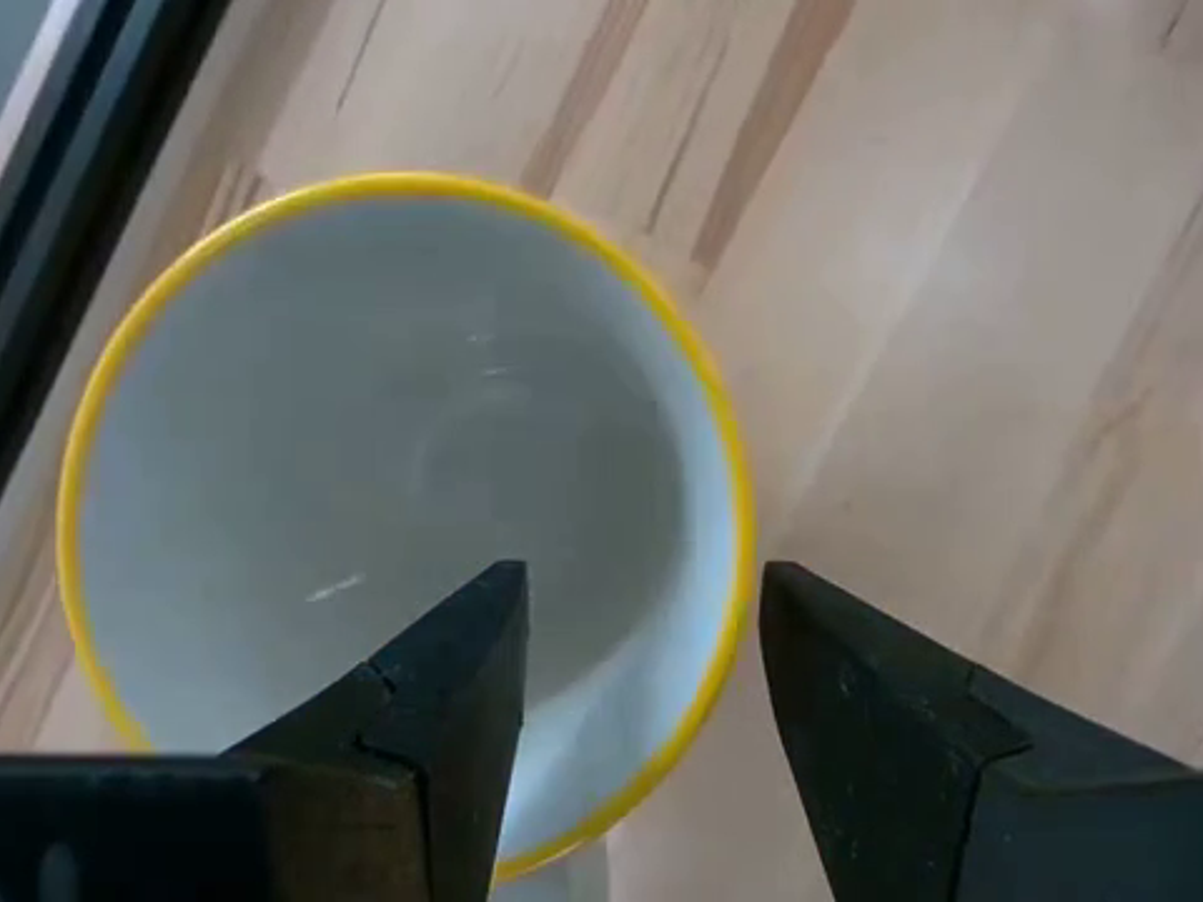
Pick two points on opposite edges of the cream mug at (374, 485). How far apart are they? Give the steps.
Actual size ≈ 8.1 cm
Edges: (88, 381), (742, 620)
Apparent size = √((742 − 88)² + (620 − 381)²) = 696 px
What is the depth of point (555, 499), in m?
0.168
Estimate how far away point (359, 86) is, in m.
0.199
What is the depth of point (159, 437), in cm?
10.3
